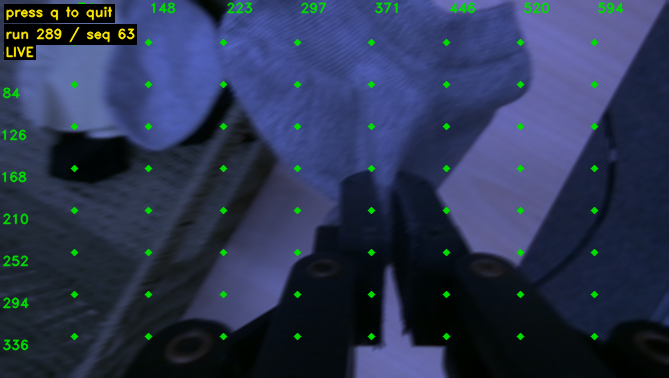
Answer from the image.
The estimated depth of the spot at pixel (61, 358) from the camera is 23.5 centimeters.
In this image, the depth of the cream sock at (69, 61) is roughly 27.0 centimeters.
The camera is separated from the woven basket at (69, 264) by 30.4 centimeters.
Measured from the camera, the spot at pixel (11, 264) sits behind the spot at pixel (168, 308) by 4.0 centimeters.
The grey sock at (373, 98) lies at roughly 12.3 centimeters from the camera.
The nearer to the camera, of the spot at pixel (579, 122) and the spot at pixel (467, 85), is the spot at pixel (467, 85).
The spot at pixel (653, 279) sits 93.1 centimeters from the camera.
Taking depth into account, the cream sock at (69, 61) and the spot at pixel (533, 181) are 33.2 centimeters apart.
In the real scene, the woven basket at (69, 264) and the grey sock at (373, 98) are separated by 28.9 centimeters, point to point.
